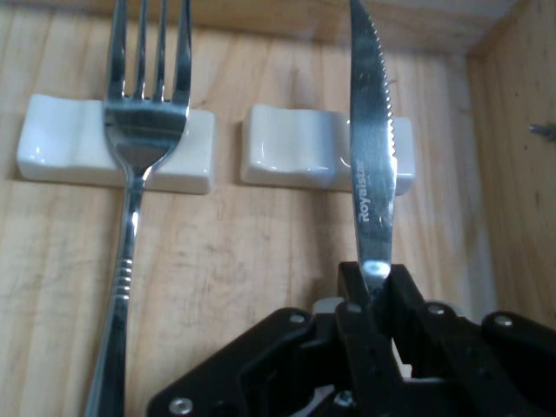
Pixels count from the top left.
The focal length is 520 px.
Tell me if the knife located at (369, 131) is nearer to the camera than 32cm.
yes
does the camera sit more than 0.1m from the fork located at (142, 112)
yes
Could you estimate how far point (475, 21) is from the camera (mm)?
~252mm
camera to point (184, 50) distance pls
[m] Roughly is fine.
~0.22m
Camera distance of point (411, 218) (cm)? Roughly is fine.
~24cm
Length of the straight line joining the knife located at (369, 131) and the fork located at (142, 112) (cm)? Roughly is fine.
~9cm
